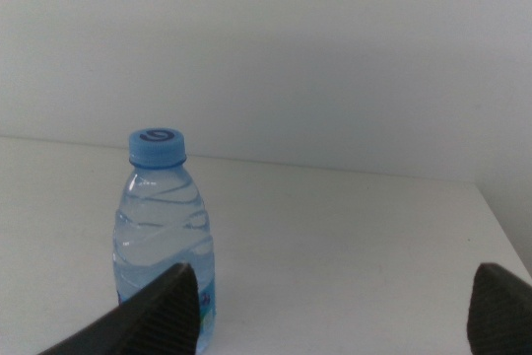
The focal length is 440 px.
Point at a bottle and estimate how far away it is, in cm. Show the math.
Location: (164, 238)
Edge pixels: (113, 243), (212, 239)
Apparent span = sqrt((212 - 113)^2 + (243 - 239)^2) = 99 px
Actual span: about 6.2 cm
Depth = focal length * actual span / apparent span = 440 * 6.2 / 99 = 27.6 cm
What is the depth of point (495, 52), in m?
0.576
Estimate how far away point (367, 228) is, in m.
0.516
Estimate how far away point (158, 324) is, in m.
0.092
